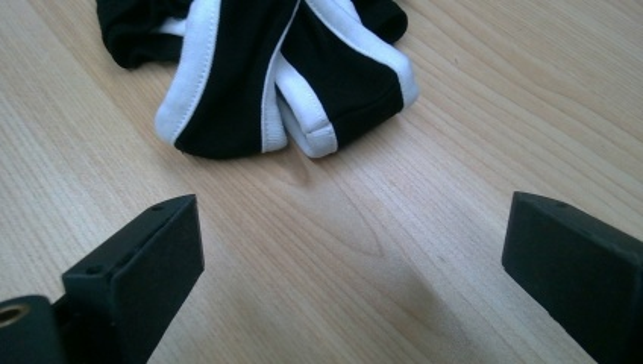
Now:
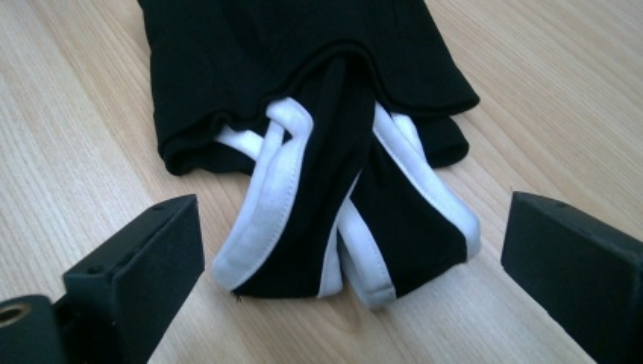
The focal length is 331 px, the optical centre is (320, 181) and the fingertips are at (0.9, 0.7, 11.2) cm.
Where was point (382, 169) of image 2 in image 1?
[318, 34]
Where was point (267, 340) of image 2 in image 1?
[219, 197]
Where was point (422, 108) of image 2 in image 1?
out of view
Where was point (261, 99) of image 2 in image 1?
out of view
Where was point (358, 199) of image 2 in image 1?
[293, 57]
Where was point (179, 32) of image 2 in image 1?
out of view
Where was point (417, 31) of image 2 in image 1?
out of view
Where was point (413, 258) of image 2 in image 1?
[348, 98]
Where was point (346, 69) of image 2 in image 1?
out of view
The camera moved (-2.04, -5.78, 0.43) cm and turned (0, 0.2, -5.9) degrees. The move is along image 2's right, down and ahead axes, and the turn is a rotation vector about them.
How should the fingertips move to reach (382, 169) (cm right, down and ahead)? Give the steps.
Match in image 1: (318, 34)
Lens distortion: small
Corrected for the turn = (318, 34) rotated by (0, -0.2, 5.9) degrees = (332, 35)
Shift in y = 35 - 169 = -134 px
Pixels from centre = 35 - 181 = -146 px
Depth = (focal length * move down - pixels from centre * move ahead) / shift = (331 * (-5.78) - (-146) * 0.43) / (-134) = (-1913.18 - (-62.78)) / (-134) = -1850.4 / (-134) = 13.8 cm
Right of the camera = (x - centre x) * depth / focal length = (382 - 320) * 13.8 / 331 = 2.6 cm
Down from the camera = (y - centre y) * depth / focal length = (169 - 181) * 13.8 / 331 = -0.5 cm
From the fingertips = (right, down, depth) - fingertips = (2.6, -0.5, 13.8) - (0.9, 0.7, 11.2) = (1.7, -1.2, 2.6) cm
Would the fingertips close on that exact spot? no
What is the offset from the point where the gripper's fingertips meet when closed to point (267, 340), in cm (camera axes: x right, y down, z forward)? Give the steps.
Match in image 1: (219, 197)
Lens distortion: small
Corrected for the turn = (219, 197) rotated by (0, -0.2, 5.9) degrees = (217, 186)
Shift in y = 186 - 340 = -154 px
Pixels from centre = 186 - 181 = 5 px
Depth = (focal length * move down - pixels from centre * move ahead) / shift = (331 * (-5.78) - 5 * 0.43) / (-154) = (-1913.18 - 2.15) / (-154) = -1915.33 / (-154) = 12.4 cm
Right of the camera = (x - centre x) * depth / focal length = (267 - 320) * 12.4 / 331 = -2.0 cm
Down from the camera = (y - centre y) * depth / focal length = (340 - 181) * 12.4 / 331 = 6.0 cm
From the fingertips = (right, down, depth) - fingertips = (-2.0, 6.0, 12.4) - (0.9, 0.7, 11.2) = (-2.9, 5.3, 1.2) cm
Would the fingertips close on that exact spot? no
